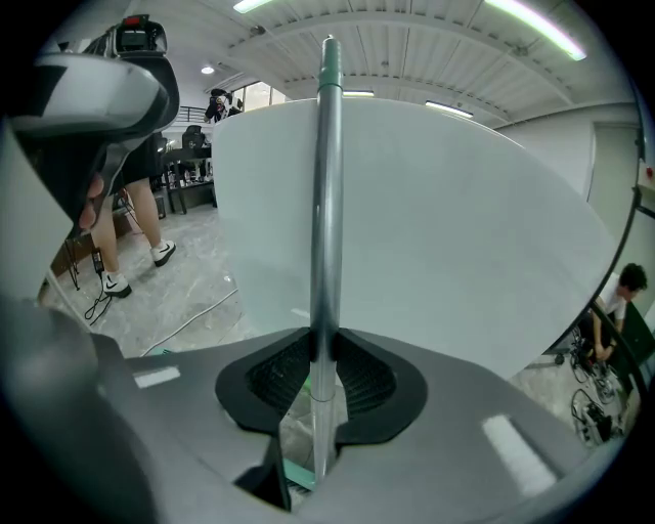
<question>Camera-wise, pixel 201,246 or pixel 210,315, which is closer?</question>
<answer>Out of pixel 201,246 and pixel 210,315, closest to the camera is pixel 210,315.</answer>
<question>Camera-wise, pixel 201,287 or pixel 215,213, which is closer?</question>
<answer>Out of pixel 201,287 and pixel 215,213, closest to the camera is pixel 201,287.</answer>
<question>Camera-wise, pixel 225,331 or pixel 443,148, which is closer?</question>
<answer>Out of pixel 225,331 and pixel 443,148, closest to the camera is pixel 443,148.</answer>
